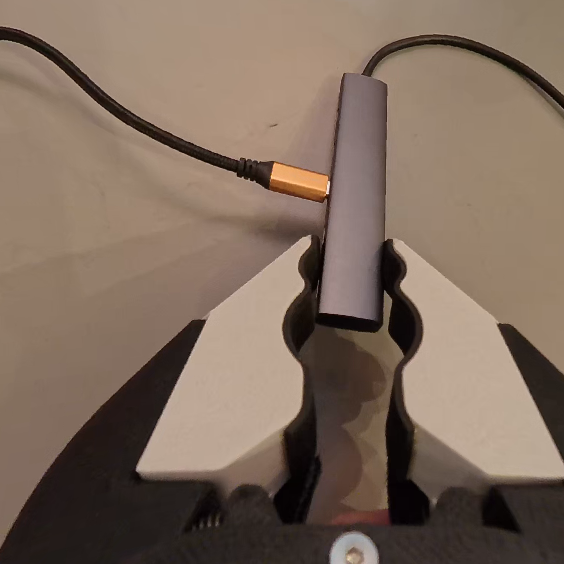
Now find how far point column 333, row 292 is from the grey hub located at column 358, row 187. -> That's roughly 1.8 in.
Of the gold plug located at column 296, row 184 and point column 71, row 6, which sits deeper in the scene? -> That would be point column 71, row 6.
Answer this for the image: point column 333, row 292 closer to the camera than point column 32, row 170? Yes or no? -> yes
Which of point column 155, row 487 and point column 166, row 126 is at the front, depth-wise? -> Point column 155, row 487 is nearer.
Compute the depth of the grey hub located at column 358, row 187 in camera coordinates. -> Around 5.8 in.
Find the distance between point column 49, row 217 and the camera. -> Estimated at 6.5 in.
